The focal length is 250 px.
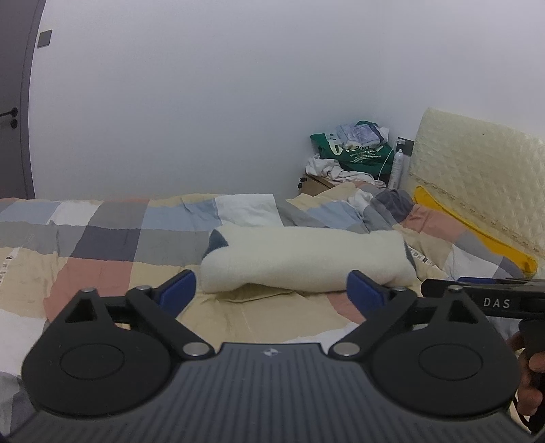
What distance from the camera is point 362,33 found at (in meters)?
1.388

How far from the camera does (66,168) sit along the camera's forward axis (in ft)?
3.743

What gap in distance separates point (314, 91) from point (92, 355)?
1687 millimetres

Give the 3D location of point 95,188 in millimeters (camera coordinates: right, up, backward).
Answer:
(-1064, 189, -1257)

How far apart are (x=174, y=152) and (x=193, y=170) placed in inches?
6.21

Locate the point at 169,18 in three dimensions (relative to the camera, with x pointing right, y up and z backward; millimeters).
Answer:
(-588, 1119, -1022)

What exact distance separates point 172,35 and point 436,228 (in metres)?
1.614

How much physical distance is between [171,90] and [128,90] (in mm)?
247

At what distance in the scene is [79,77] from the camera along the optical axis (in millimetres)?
970

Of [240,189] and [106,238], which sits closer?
[106,238]

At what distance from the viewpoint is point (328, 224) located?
0.891 meters

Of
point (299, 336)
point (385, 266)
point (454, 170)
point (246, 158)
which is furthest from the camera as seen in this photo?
point (246, 158)

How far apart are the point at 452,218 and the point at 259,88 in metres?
1.223

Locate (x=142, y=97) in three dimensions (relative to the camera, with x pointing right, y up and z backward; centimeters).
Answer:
(-72.4, 67.0, -117.0)

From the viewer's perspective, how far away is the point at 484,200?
35.19 inches

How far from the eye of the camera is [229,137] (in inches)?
56.45

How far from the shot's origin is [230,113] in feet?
4.543

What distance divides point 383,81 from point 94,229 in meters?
1.923

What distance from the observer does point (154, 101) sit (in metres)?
1.204

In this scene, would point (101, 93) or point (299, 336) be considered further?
point (101, 93)

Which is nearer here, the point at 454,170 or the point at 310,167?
the point at 454,170

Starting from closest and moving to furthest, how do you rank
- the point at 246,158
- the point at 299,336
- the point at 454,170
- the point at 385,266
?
the point at 299,336 → the point at 385,266 → the point at 454,170 → the point at 246,158

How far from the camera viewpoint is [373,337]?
0.067 m
